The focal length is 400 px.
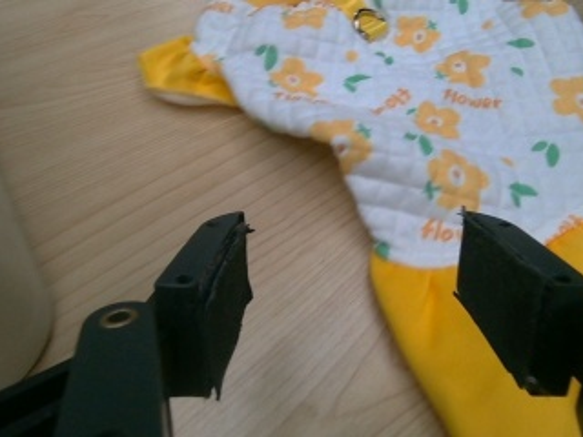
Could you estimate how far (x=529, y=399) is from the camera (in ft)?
0.42

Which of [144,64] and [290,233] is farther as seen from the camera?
[144,64]

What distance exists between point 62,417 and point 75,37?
0.28 metres

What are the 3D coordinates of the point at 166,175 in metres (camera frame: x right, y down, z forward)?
(-0.060, -0.021, 0.196)

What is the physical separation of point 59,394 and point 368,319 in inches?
4.39

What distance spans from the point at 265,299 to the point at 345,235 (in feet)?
0.15

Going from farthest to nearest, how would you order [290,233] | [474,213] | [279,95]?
[279,95] > [290,233] > [474,213]

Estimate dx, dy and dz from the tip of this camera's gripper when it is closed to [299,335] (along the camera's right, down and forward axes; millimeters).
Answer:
(-13, 37, 38)

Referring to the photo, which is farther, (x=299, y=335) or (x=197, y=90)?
(x=197, y=90)

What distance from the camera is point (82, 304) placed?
0.16m

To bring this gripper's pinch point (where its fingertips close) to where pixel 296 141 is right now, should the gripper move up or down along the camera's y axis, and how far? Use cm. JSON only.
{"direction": "up", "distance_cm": 4.8}

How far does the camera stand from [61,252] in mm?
174

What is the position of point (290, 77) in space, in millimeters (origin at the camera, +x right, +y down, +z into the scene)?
(0, -75, 210)

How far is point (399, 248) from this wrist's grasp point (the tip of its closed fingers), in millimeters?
56

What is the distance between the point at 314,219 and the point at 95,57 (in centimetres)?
17.8

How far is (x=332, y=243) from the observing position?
172 millimetres

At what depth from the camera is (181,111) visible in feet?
0.72

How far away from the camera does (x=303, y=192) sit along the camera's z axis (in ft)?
0.62

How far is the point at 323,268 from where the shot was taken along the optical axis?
16.6 centimetres

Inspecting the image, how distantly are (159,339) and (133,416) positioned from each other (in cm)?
2.2

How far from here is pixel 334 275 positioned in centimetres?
16.4

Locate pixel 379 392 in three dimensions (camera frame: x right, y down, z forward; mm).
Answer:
(32, 62, 139)

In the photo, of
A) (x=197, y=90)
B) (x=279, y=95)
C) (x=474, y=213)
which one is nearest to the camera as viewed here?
(x=474, y=213)

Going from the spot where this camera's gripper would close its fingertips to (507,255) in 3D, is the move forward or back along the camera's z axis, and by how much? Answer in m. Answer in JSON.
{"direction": "back", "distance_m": 0.034}

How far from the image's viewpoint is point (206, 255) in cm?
8.0

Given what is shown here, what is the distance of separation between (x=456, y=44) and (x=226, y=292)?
0.22 metres

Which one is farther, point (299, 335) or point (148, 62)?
point (148, 62)
